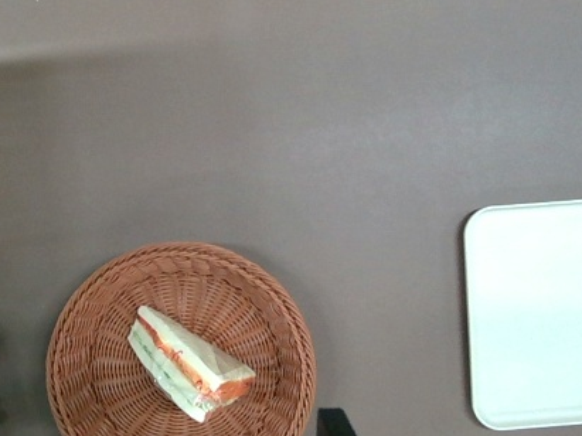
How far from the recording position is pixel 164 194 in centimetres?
63.3

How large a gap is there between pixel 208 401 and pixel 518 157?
453mm

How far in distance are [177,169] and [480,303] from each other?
0.390m

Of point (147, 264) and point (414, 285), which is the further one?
point (414, 285)

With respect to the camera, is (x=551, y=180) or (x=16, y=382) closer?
(x=16, y=382)

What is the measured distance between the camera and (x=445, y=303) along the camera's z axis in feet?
2.197

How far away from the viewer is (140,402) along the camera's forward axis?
0.618 meters

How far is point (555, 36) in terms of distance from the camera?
68.0 centimetres

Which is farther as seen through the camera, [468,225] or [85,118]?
[468,225]

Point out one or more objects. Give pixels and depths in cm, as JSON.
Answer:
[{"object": "tray", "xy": [572, 312], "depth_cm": 68.3}]

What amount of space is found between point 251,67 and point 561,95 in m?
0.364

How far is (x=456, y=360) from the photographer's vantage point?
2.203ft

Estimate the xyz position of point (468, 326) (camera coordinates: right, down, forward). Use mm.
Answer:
(208, 129, 672)

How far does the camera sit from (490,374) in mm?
673

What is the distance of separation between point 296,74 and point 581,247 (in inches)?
15.42

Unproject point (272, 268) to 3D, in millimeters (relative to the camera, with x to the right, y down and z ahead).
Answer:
(-23, 59, 648)

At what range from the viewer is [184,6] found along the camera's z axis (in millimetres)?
635

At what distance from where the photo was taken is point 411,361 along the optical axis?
26.22 inches
